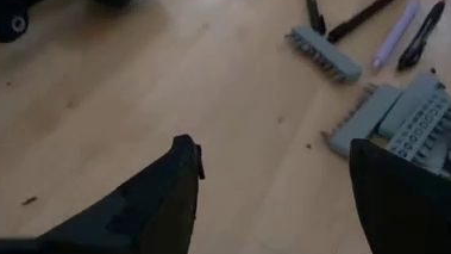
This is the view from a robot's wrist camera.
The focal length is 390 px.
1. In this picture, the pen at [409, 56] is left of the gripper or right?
Right
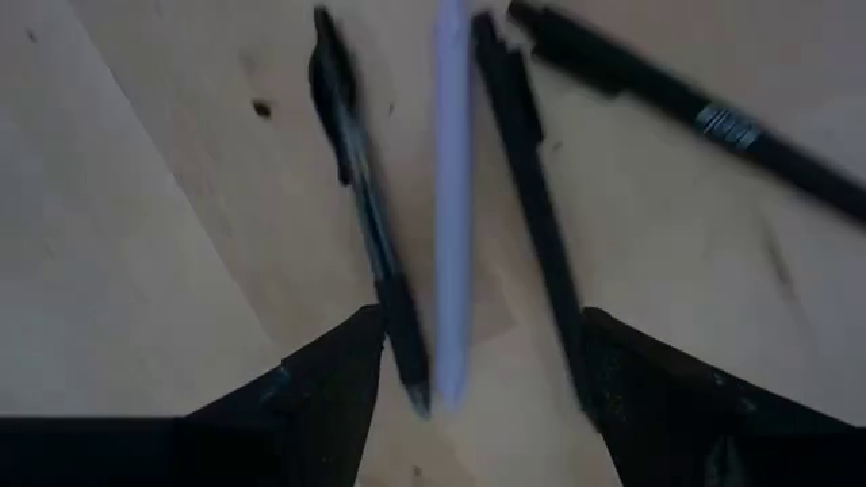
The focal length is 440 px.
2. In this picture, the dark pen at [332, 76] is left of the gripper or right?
Left
